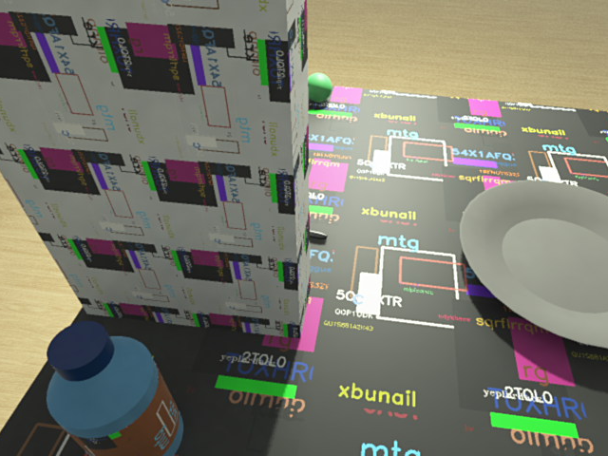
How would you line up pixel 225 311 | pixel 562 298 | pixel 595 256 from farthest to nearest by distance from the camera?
pixel 595 256, pixel 562 298, pixel 225 311

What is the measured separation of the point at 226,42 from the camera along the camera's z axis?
0.22 m

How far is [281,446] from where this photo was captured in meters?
0.33

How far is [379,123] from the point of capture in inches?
25.86

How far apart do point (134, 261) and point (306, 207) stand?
0.460 feet

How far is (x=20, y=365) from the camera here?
4.581ft

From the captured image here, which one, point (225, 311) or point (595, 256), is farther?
point (595, 256)

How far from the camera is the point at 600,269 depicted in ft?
1.45

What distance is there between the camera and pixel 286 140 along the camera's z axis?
253mm

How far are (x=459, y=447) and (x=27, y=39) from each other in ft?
1.24

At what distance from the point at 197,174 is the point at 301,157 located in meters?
0.07

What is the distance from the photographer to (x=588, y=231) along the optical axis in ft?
1.58

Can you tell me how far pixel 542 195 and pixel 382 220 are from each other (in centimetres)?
19.8

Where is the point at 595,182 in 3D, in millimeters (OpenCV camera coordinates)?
(378, -59, 550)

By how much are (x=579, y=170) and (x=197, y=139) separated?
20.85 inches

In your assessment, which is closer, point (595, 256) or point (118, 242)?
point (118, 242)

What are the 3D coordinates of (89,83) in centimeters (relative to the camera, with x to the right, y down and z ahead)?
(-11.6, -7.9, 25.0)

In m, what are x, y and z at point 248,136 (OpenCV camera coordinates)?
(-0.031, -0.052, 0.256)

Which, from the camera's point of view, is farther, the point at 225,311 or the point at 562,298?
the point at 562,298

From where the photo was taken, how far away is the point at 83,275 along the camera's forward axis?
38.1 centimetres

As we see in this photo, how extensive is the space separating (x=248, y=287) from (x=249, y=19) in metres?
0.21

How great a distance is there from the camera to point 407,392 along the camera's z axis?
35.8cm

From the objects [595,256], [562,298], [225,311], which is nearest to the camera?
[225,311]
